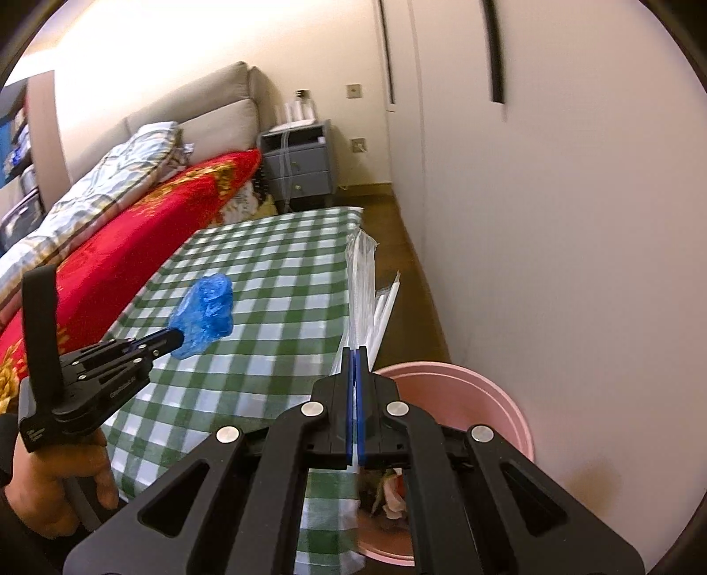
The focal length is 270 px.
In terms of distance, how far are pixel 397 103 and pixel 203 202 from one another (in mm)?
817

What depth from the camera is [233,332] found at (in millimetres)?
362

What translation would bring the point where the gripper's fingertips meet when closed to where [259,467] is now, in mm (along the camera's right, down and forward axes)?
(-25, 7, -75)

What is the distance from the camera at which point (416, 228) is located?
36.31 inches

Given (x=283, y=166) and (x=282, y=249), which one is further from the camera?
(x=283, y=166)

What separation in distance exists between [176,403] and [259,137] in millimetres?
1280

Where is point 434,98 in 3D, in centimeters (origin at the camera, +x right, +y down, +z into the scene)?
(17.5, -41.3, 45.9)

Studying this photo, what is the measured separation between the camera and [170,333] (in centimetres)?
19.8

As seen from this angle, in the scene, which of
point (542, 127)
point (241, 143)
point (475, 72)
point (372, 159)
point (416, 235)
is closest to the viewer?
point (542, 127)

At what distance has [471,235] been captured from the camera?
16.39 inches

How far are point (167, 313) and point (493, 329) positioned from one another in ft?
1.81

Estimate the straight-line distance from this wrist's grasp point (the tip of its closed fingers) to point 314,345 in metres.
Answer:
0.21

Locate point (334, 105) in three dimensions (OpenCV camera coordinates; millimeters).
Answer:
(-110, -1065, 1298)

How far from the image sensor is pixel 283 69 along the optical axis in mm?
1133

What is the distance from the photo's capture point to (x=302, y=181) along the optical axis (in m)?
1.24

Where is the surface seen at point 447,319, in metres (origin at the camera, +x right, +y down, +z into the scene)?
(0.223, 0.068, 0.616)

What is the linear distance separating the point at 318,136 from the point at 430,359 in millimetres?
1157

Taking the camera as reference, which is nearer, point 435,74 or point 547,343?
point 547,343

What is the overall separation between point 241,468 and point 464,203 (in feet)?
1.57

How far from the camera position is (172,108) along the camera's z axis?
38.73 inches

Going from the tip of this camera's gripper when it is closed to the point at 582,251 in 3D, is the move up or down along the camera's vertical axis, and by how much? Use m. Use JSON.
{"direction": "up", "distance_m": 0.068}

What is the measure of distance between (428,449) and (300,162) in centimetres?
133.6

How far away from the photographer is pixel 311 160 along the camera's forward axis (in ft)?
3.89

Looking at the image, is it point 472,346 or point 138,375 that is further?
point 472,346

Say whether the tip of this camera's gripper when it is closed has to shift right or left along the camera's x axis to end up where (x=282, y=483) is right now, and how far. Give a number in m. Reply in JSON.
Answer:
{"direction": "left", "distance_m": 0.018}

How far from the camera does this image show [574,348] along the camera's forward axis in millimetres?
174

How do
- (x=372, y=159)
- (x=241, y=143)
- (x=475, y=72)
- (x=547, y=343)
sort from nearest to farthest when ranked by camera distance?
(x=547, y=343) < (x=475, y=72) < (x=241, y=143) < (x=372, y=159)
